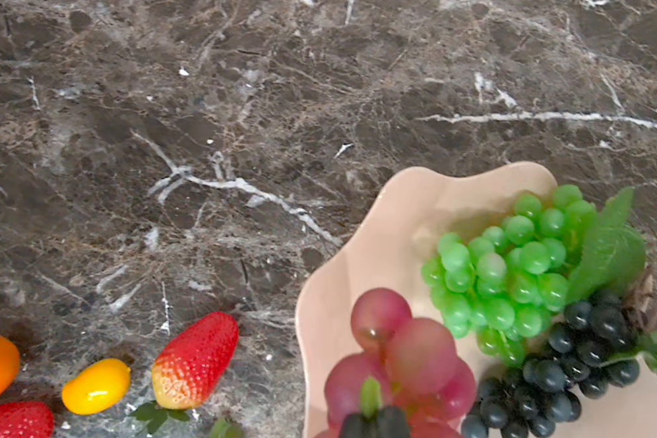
the red-and-yellow strawberry seen at 192,362_width (inches) = 1.5
distance camera to the red-and-yellow strawberry seen at 192,362 (inches) = 10.9
